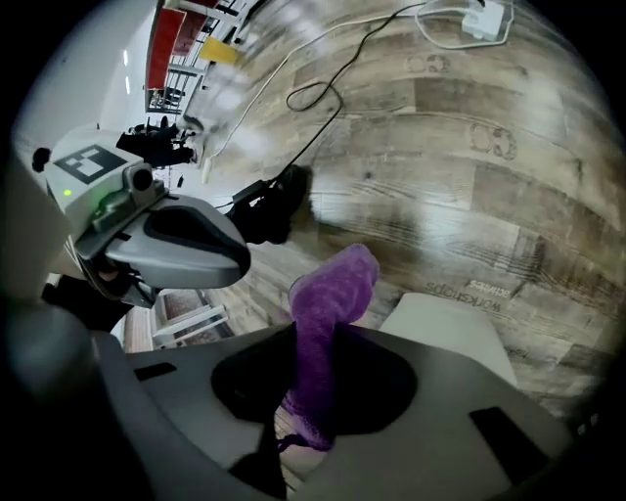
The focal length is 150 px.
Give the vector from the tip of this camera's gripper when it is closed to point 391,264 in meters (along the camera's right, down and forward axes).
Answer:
(0.184, -0.023, 0.217)

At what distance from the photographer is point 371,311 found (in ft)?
1.24

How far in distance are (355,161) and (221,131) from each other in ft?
3.46

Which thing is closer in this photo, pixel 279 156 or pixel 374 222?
pixel 374 222

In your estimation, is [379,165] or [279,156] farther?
[279,156]

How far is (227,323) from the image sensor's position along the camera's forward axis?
1393 millimetres

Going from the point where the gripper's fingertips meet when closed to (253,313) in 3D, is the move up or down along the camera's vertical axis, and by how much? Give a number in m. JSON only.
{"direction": "down", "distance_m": 0.342}

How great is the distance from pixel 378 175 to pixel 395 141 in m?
0.09

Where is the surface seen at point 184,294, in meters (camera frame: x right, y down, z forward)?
(-2.367, 0.761, 2.089)

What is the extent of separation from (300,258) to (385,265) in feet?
0.92

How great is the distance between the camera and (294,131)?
0.41 meters

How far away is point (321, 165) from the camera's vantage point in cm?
38.1

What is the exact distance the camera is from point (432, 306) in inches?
9.38

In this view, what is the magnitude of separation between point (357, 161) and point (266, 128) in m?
0.44

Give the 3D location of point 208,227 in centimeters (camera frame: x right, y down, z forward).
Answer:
(-8.8, -2.0, 10.6)

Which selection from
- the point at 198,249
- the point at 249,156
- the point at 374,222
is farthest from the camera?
the point at 249,156

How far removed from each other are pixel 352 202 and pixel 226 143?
921mm

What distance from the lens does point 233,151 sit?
0.67m

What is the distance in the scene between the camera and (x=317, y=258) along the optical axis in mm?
459

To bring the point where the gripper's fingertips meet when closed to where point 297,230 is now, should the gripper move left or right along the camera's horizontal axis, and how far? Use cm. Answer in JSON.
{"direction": "left", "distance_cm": 5.3}

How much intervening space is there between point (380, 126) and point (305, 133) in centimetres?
23.2

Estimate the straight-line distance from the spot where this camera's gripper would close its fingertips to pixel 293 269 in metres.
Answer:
0.44

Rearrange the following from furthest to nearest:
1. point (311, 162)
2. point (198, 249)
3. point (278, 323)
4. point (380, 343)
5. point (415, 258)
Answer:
point (278, 323)
point (311, 162)
point (415, 258)
point (198, 249)
point (380, 343)

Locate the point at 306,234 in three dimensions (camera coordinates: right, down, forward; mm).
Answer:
(-29, -55, 467)

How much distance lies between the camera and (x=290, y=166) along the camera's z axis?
40.7 centimetres

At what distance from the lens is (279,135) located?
0.45 m

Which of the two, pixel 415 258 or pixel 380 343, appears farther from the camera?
pixel 415 258
